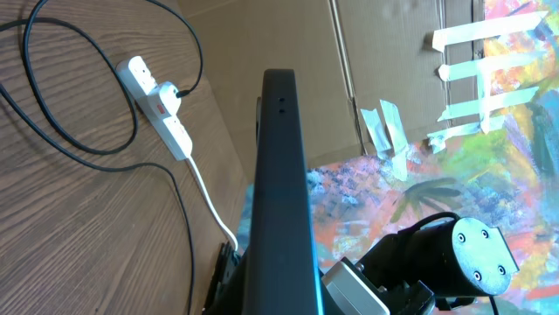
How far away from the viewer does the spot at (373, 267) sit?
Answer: about 26.4 centimeters
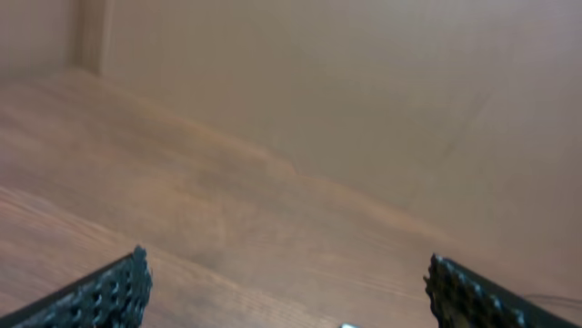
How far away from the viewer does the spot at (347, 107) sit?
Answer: about 65.4 centimeters
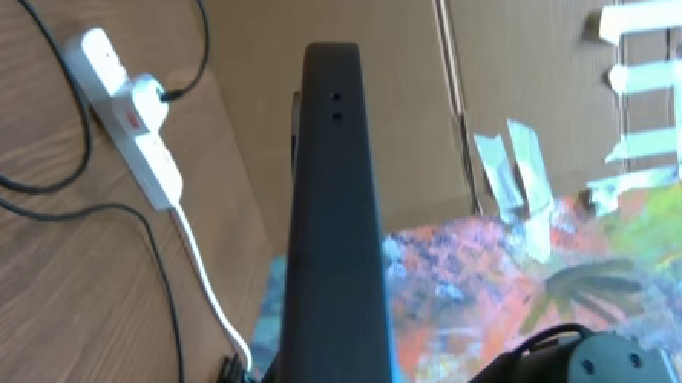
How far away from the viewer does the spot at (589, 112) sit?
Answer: about 97.2 centimeters
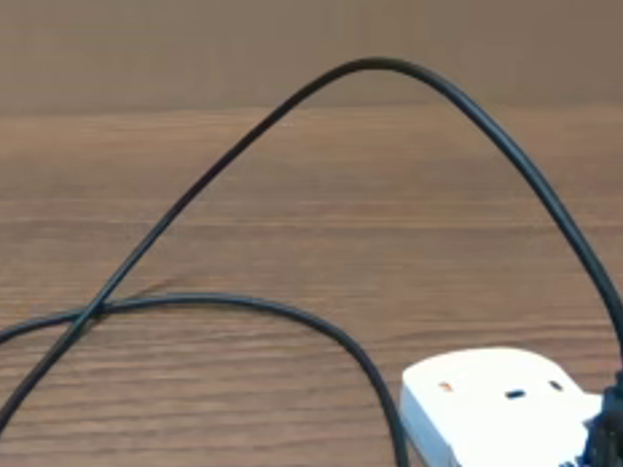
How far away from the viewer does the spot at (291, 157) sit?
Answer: about 56.2 centimeters
